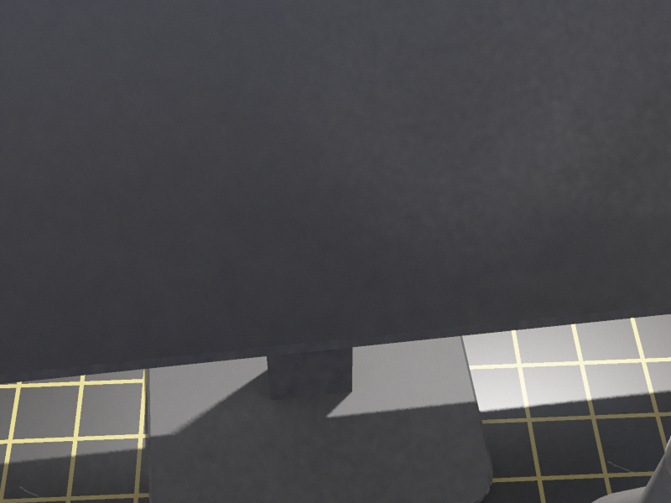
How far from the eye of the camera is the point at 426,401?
742 millimetres

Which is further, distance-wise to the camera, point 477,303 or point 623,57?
point 477,303

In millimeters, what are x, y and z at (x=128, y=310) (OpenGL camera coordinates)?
(-118, -34, -630)

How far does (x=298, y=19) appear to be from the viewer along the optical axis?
482mm

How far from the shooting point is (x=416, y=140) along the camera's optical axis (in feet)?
1.805

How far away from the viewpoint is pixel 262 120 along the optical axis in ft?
1.729

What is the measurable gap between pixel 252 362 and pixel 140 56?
0.320 meters

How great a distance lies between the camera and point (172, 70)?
19.53 inches

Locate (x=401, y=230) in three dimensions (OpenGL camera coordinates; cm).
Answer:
(3.6, 1.2, -60.4)

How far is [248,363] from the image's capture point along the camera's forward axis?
2.499 ft

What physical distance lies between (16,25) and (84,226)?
133 millimetres

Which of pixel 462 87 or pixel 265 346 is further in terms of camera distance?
pixel 265 346

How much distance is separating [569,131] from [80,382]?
0.390 meters

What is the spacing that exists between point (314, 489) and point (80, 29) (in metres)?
0.349

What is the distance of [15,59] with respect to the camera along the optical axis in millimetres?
481

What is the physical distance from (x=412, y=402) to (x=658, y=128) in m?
0.266

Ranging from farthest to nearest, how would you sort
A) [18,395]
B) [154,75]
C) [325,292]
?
[18,395]
[325,292]
[154,75]

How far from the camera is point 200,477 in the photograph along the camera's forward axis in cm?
70.8

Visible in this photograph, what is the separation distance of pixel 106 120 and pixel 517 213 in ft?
0.749

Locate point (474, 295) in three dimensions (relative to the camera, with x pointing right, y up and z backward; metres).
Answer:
(0.083, -0.026, -0.660)

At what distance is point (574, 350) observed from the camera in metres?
0.779

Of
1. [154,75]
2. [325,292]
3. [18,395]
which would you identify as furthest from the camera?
[18,395]
